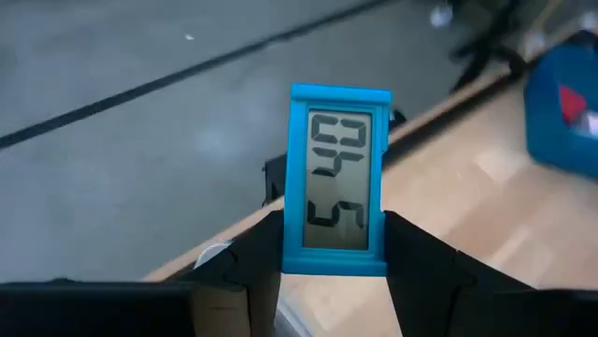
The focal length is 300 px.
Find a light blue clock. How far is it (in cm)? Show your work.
Location: (339, 115)
Edge pixels: (334, 274), (340, 87)
Size in the image = sqrt((340 - 334)^2 + (274 - 87)^2) = 187 px
True size ≈ 6.1 cm
Depth = focal length * true size / size in the image = 300 * 6.1 / 187 = 9.8 cm
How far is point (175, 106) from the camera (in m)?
1.449
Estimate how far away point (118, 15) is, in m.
1.776
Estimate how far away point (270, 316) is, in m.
0.086
